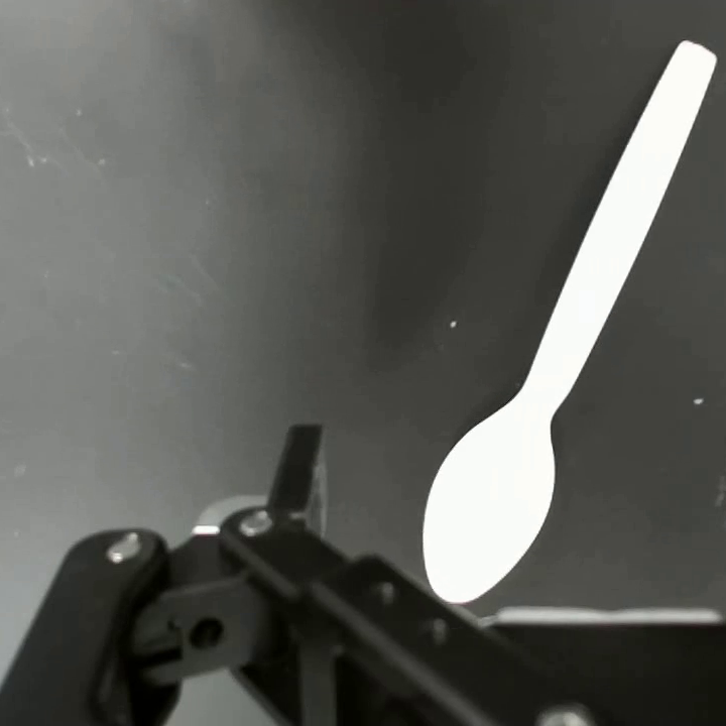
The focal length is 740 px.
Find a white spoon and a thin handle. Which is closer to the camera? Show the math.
White spoon: pixel (494, 480), depth: about 20.2 cm
Thin handle: pixel (642, 174), depth: about 17.8 cm
Compare the depths: 17.8 < 20.2
Answer: thin handle
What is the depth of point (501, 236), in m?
0.181
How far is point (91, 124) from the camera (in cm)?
16.6
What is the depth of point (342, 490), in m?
0.200
